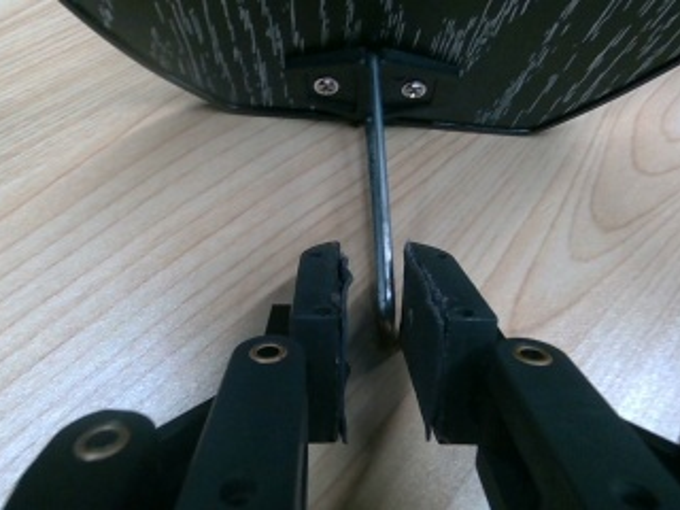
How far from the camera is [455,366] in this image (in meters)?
0.072

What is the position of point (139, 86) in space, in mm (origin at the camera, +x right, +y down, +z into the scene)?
(-67, -57, 153)

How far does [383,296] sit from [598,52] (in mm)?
65

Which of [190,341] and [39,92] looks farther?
[39,92]

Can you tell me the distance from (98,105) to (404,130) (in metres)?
0.099

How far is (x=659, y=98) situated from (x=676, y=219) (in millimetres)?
55

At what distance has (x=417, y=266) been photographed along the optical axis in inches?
3.45

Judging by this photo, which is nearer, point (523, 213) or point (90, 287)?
point (90, 287)

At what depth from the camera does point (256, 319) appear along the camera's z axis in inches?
4.35

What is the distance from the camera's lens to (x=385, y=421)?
0.100 metres

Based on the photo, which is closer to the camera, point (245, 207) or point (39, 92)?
point (245, 207)

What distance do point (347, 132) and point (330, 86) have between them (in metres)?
0.038

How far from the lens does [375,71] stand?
0.099 metres

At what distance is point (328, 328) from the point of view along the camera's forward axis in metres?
0.073

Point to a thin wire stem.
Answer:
(381,200)

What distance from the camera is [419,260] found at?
0.089 m

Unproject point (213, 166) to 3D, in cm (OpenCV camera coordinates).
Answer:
(-3.7, -2.6, 13.5)

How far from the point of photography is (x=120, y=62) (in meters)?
0.159
